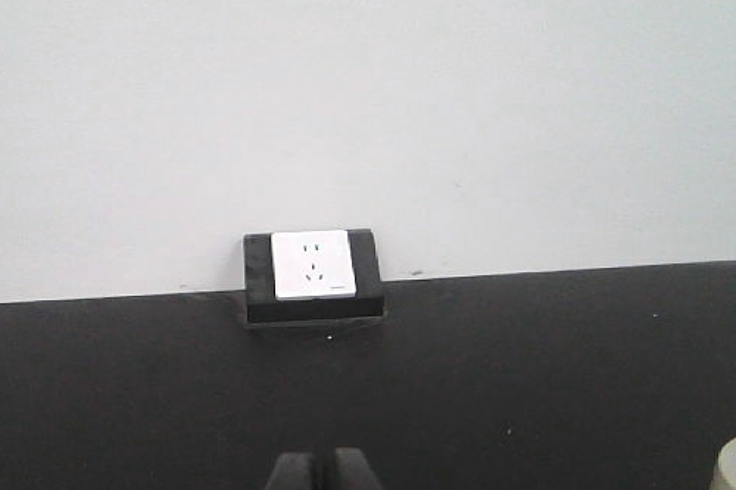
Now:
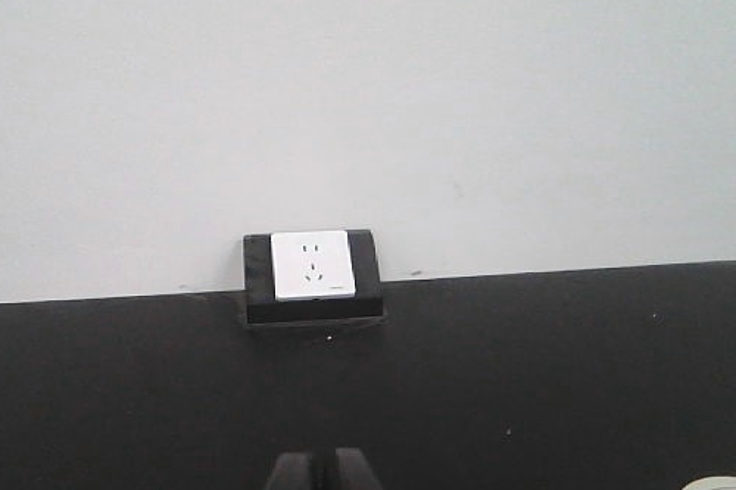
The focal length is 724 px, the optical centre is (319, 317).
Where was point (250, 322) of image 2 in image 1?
[250, 322]
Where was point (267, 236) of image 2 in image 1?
[267, 235]
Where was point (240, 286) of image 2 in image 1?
[240, 285]
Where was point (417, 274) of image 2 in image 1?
[417, 274]
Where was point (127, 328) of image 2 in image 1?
[126, 328]
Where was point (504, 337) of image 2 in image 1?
[505, 337]
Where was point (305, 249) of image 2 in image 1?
[305, 249]
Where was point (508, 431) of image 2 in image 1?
[509, 431]
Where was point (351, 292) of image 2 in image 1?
[351, 291]
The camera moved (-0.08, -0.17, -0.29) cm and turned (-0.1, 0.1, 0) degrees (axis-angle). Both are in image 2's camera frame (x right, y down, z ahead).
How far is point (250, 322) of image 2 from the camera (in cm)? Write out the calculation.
Same point in image 1: (250, 322)
Lens distortion: small
With the camera's turn undone = (250, 322) rotated by (0.1, -0.1, 0) degrees = (249, 321)
Shift in x = 249 - 250 = -1 px, too small to triangulate
Depth ≈ 76.7 cm
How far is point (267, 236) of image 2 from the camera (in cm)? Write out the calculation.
Same point in image 1: (267, 235)
Lens distortion: small
With the camera's turn undone = (267, 235) rotated by (0.1, -0.1, 0) degrees = (266, 234)
Shift in y = 234 - 236 = -2 px, too small to triangulate
Depth ≈ 81.1 cm
